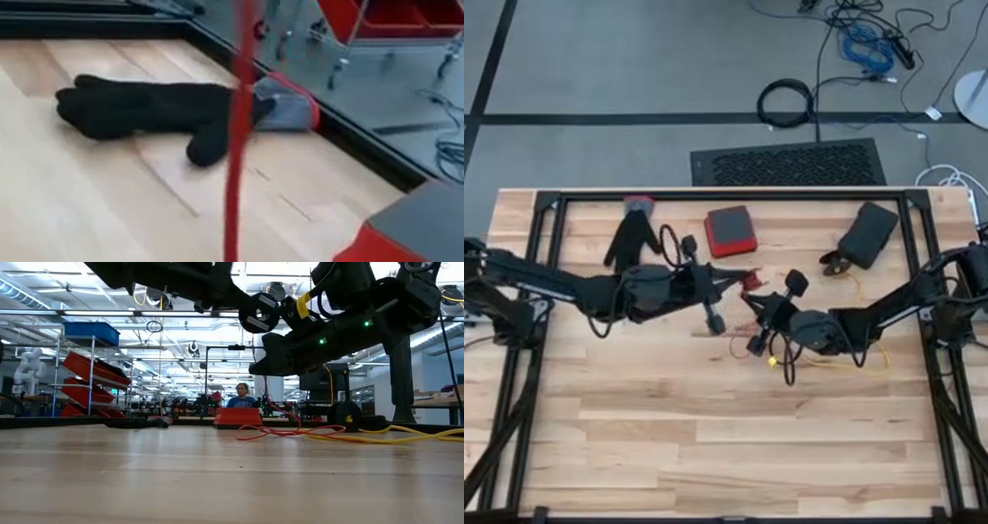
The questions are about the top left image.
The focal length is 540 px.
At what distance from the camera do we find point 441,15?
349.9cm

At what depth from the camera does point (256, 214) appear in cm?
34.3

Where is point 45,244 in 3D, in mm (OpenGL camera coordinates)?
(-97, -58, -265)

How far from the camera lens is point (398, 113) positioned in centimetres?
293.8

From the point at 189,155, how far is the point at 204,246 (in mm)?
92

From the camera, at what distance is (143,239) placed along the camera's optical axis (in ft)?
0.953

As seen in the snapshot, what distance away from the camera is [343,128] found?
46.6 centimetres

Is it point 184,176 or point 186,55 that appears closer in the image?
point 184,176

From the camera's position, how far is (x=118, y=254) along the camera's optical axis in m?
0.273

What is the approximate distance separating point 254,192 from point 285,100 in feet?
0.441

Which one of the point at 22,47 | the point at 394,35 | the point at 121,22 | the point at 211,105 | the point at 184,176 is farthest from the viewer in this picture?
the point at 394,35

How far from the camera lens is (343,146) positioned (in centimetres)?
46.3

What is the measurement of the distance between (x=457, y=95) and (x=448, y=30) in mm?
395

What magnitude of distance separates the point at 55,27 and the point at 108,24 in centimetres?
5.8

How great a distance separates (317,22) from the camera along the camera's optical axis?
135.87 inches

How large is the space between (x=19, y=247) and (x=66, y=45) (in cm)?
30.2

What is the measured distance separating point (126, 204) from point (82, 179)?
35 millimetres

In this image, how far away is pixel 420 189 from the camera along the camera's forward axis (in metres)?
0.313

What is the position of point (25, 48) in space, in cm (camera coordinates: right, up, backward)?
(-19.1, 7.5, -49.0)

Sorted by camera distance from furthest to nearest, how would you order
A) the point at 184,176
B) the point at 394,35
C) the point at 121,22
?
the point at 394,35
the point at 121,22
the point at 184,176

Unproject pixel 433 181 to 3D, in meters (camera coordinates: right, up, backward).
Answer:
(0.118, -0.031, -0.329)

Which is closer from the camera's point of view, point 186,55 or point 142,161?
point 142,161

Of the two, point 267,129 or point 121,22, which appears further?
point 121,22
